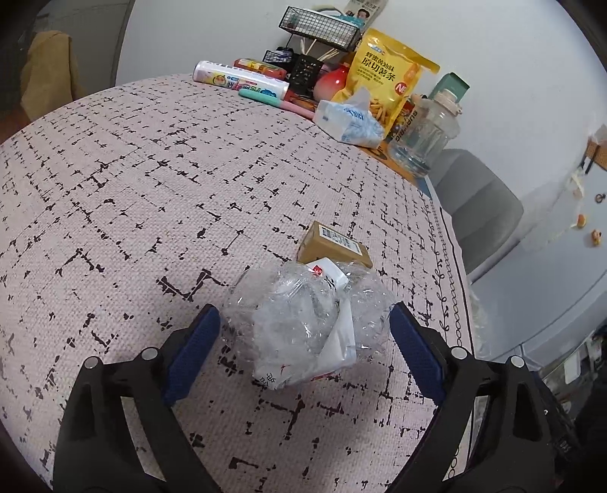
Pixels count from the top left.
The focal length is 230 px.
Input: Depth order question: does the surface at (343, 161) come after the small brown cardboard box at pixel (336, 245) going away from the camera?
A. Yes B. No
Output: A
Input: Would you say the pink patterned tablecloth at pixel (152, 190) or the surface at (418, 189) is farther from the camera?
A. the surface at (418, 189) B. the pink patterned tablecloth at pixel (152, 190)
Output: A
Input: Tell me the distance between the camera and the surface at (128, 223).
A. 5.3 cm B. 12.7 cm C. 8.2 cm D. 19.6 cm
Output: B
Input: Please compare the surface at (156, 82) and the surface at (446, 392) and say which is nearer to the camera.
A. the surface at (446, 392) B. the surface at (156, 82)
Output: A
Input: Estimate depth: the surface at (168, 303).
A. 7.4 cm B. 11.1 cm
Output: B
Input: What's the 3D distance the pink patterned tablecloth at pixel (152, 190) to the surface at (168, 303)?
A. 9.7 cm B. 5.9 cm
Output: A
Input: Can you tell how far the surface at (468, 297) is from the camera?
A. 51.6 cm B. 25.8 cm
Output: B
